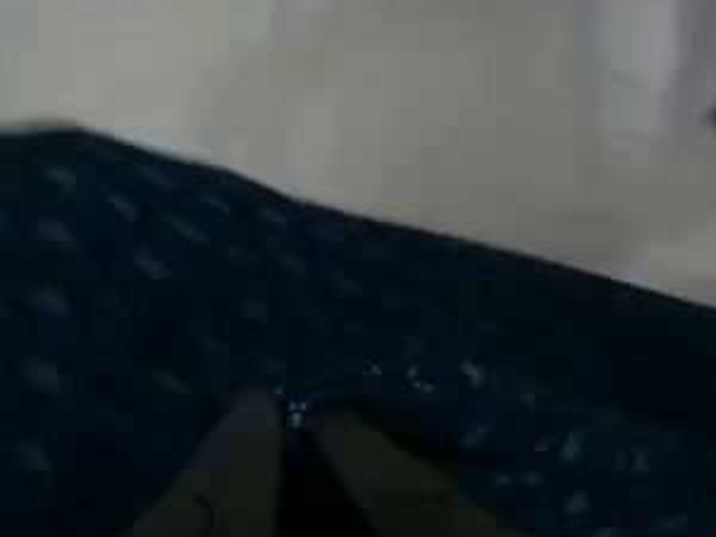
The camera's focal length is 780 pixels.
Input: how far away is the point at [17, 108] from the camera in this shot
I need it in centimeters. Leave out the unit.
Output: 20.3
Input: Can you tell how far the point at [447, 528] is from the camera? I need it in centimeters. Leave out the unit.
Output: 6.9
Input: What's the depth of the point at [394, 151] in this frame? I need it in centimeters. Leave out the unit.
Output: 28.5
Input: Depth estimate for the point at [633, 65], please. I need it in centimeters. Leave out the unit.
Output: 39.7
